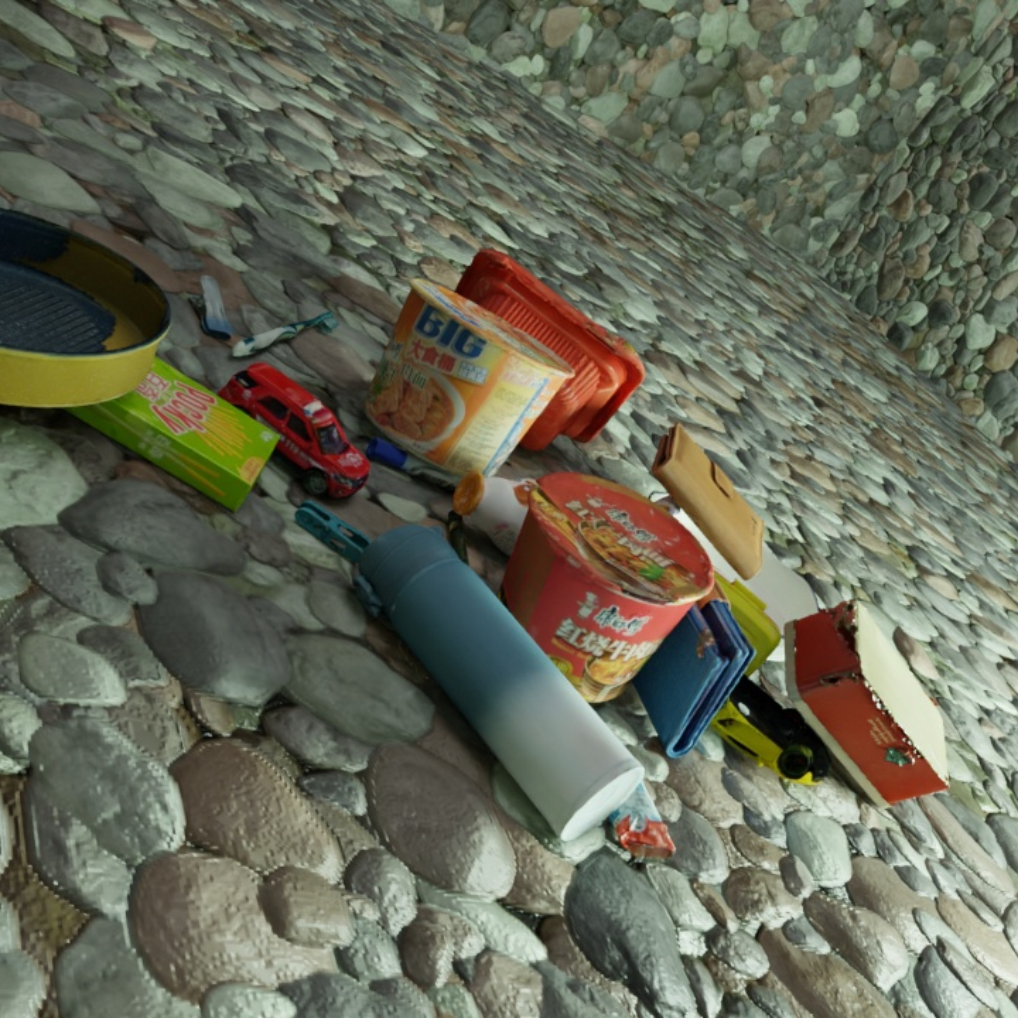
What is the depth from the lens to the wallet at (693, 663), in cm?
93.3
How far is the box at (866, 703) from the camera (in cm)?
102.5
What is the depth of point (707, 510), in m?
1.146
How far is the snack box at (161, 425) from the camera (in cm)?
83.3
